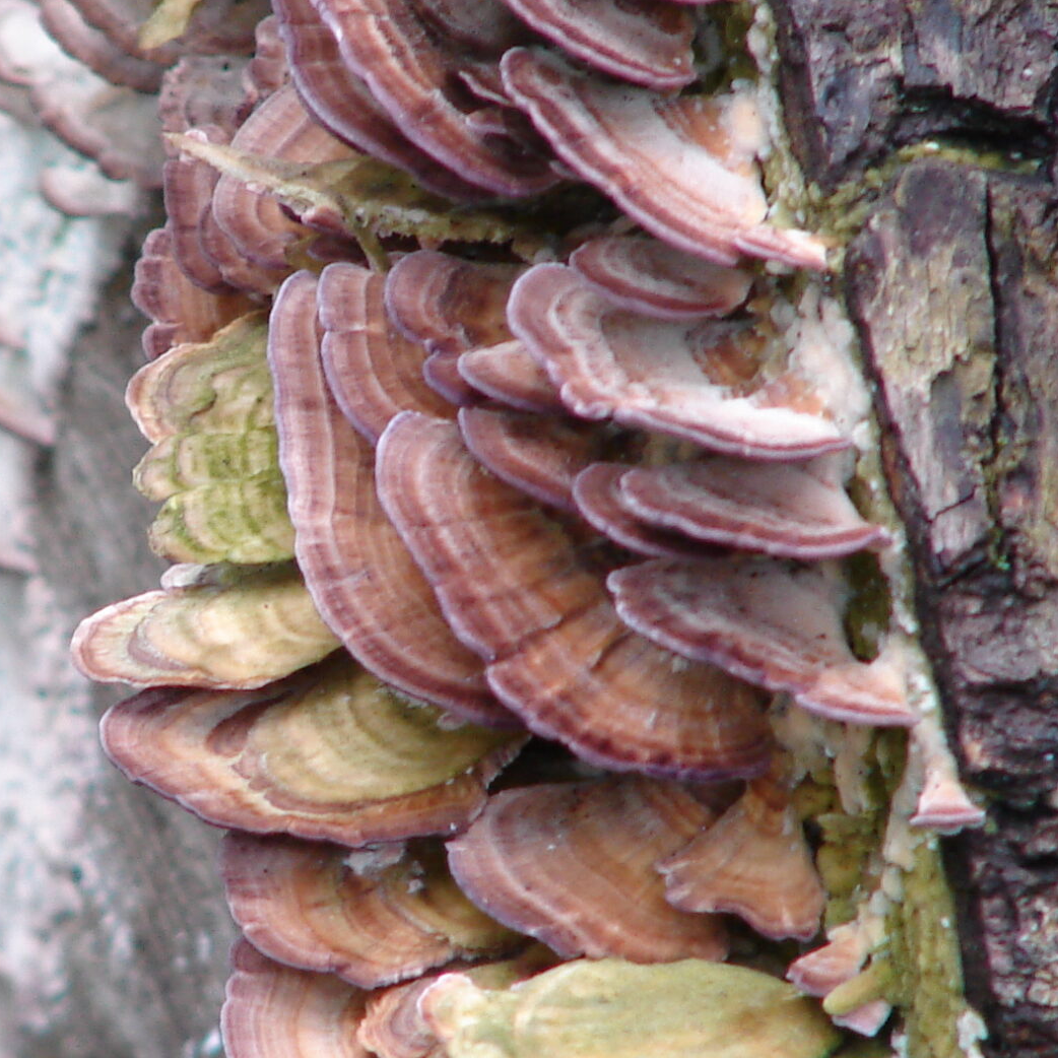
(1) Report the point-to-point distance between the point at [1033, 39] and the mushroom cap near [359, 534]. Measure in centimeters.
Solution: 6.6
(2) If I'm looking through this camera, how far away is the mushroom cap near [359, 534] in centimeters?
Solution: 22.1
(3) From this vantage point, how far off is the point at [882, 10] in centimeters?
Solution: 21.8
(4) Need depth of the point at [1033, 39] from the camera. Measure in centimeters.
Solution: 21.8
